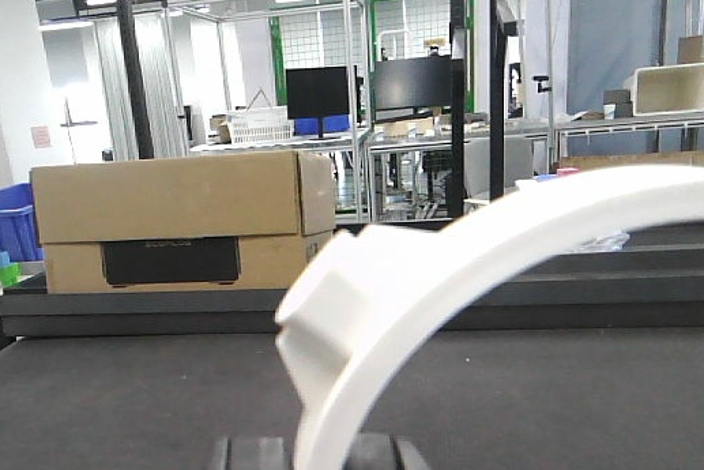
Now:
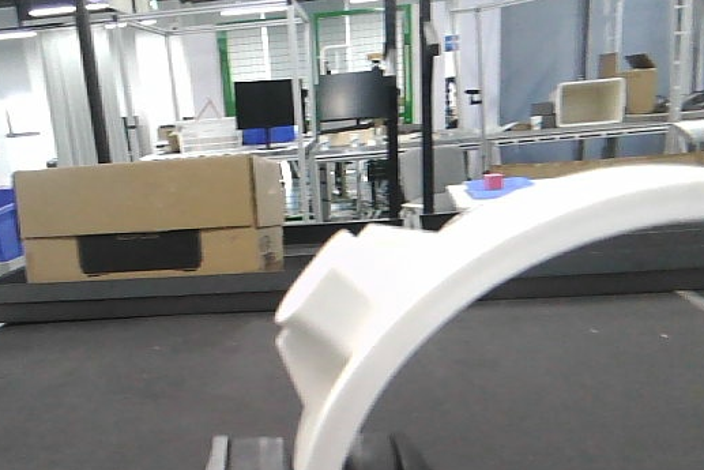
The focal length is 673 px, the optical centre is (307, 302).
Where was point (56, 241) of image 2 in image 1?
[78, 247]
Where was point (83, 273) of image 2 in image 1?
[108, 283]
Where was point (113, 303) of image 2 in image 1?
[141, 316]
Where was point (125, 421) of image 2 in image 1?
out of view
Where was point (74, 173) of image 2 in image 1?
[97, 171]
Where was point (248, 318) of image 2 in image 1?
hidden
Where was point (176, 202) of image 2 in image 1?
[210, 205]
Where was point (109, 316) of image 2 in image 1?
[136, 331]
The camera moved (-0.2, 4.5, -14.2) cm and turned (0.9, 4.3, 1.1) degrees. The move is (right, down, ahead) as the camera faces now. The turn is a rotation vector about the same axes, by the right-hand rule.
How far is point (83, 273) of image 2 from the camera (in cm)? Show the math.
Same point in image 1: (108, 283)
Lens distortion: small
Corrected for the turn = (108, 283) rotated by (-0.9, -4.3, -1.1) degrees = (52, 298)
Disparity in x = 52 − 83 = -31 px
Pixels from centre = 52 − 307 = -255 px
Depth = (focal length × move right − pixels from centre × move ahead) ÷ disparity = (673 × (-0.2) − (-255) × (-14.2)) ÷ (-31) = (-134.6 − 3621) ÷ (-31) = -3755.6 ÷ (-31) = 121.1 cm
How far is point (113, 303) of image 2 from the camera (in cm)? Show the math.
Same point in image 1: (141, 316)
Lens distortion: small
Corrected for the turn = (141, 316) rotated by (-0.9, -4.3, -1.1) degrees = (87, 331)
Disparity in y = 331 − 303 = 28 px
Pixels from centre = 331 − 302 = 29 px
Depth = (focal length × move down − pixels from centre × move ahead) ÷ disparity = (673 × 4.5 − 29 × (-14.2)) ÷ 28 = (3028.5 − (-411.8)) ÷ 28 = 3440.3 ÷ 28 = 122.9 cm
